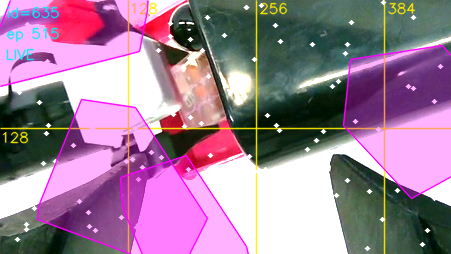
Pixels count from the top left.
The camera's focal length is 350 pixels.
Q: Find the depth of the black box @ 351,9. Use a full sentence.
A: The z-distance from the camera to the black box @ 351,9 is 0.16m.
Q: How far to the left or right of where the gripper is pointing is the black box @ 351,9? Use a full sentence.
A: The lateral shift required before the jaws line up with the black box @ 351,9 is 0.05m to the right.
